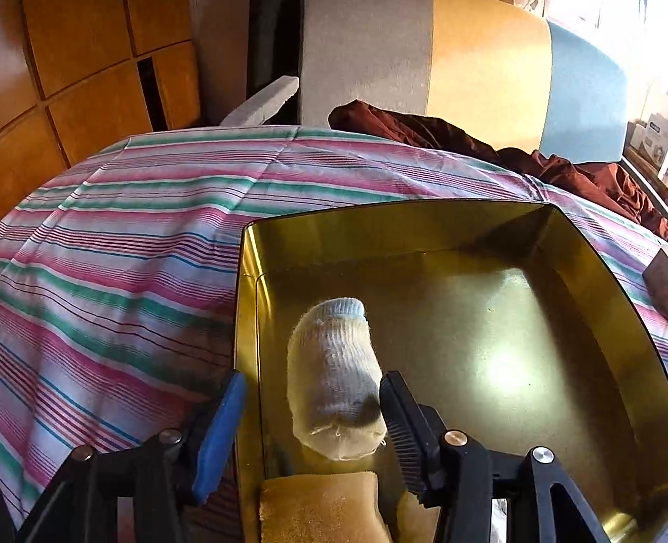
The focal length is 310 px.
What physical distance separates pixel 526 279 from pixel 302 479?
0.236 m

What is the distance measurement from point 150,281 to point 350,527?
0.230 m

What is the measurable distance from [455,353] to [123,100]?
3.348ft

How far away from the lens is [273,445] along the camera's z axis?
0.489 ft

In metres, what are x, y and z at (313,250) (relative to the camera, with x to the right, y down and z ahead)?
(-0.015, -0.015, 0.230)

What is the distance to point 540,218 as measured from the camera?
236 mm

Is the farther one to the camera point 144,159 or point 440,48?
point 440,48

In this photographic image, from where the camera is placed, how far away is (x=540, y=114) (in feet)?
2.286

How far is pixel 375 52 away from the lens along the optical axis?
717 millimetres

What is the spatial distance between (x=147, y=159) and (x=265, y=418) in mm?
438

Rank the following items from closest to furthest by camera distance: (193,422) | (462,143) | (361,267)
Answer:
1. (193,422)
2. (361,267)
3. (462,143)

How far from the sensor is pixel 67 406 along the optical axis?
5.64 inches

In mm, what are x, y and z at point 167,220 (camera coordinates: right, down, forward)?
(-173, -56, 290)

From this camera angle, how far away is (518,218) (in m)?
0.236

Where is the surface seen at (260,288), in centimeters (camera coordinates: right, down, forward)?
(-5.3, 1.2, 22.0)

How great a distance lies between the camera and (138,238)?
271mm

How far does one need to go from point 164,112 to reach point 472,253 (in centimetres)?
103.6

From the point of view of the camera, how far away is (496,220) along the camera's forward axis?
0.777 feet

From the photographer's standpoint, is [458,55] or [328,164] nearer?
[328,164]

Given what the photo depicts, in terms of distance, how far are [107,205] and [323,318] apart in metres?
0.353

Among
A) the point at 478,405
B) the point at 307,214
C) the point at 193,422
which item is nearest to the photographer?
the point at 193,422

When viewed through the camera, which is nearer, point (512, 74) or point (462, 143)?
point (462, 143)

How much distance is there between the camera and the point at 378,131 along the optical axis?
17.26 inches
